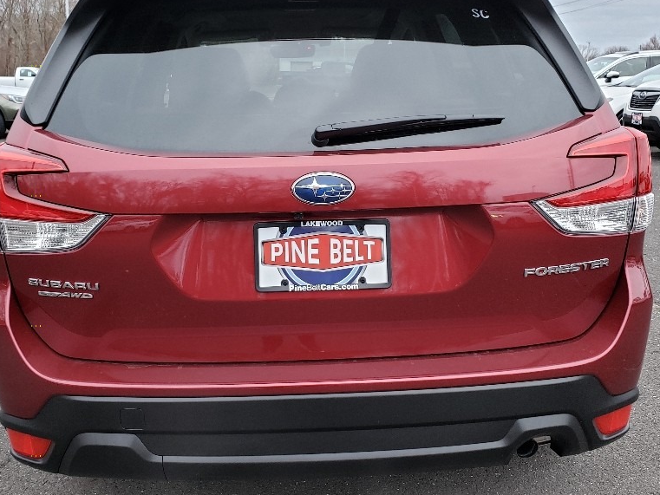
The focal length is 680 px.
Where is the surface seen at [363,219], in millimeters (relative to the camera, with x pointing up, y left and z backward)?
(71, -85, -1721)

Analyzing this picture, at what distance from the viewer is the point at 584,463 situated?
2.68m

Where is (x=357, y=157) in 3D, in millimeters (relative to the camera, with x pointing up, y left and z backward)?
(228, -70, -1713)

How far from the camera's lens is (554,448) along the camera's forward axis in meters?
1.97

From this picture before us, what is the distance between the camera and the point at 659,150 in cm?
1304

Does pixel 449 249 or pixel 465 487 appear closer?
pixel 449 249

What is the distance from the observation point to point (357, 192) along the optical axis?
66.1 inches

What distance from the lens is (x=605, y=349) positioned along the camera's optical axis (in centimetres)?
189

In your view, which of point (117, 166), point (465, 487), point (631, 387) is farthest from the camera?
point (465, 487)

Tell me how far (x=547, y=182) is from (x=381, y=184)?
17.4 inches

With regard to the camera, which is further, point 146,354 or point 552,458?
point 552,458

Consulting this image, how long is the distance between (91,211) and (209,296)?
369 millimetres

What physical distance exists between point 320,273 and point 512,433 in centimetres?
67

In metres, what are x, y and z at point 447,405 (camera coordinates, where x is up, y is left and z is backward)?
(-0.41, -0.31, -1.79)

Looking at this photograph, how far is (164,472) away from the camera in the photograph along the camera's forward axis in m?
1.80

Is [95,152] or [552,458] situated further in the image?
[552,458]

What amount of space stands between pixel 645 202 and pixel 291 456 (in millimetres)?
1171

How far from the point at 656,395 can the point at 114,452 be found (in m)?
2.53

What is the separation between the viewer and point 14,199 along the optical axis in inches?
67.8

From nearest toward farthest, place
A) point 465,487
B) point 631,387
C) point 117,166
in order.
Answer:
point 117,166, point 631,387, point 465,487

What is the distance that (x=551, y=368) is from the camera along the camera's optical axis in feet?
6.05

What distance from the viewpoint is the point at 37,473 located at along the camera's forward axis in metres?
2.58

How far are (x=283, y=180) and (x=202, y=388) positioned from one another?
1.87ft
